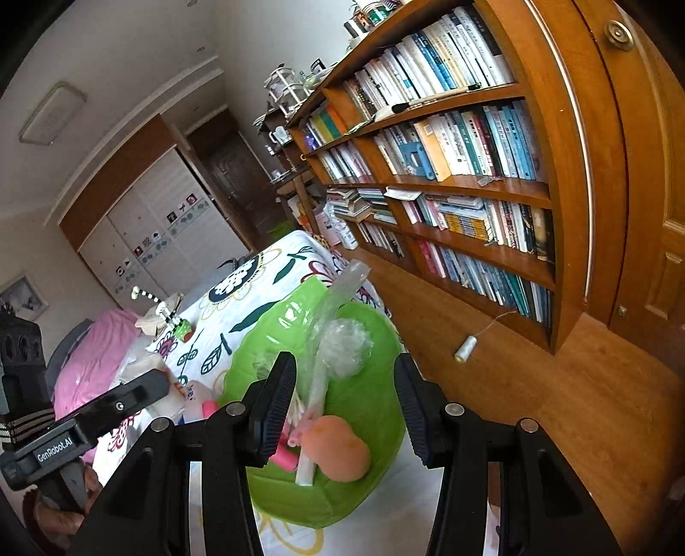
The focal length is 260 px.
For this image, determine the depth of pixel (525,235).
[A] 63.2 centimeters
[B] 44.6 centimeters
[C] 89.7 centimeters
A

which one is more distant pixel (286,274) or pixel (391,228)
[A] pixel (286,274)
[B] pixel (391,228)
B

Where along the depth axis is pixel (352,388), counting from the camera?
[A] 30.2 centimeters
[B] 21.0 centimeters
B

